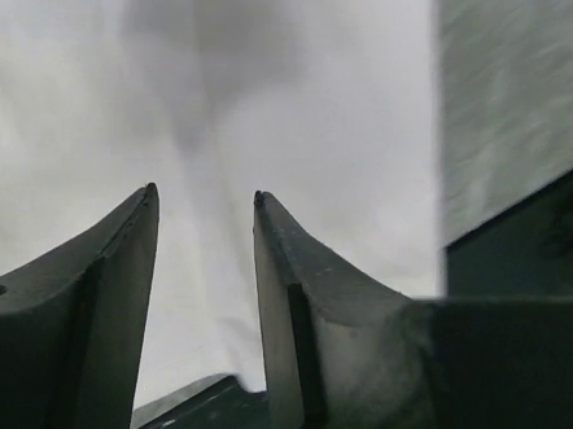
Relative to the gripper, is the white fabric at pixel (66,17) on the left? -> yes
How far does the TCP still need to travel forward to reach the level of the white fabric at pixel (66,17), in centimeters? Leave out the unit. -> 6.5
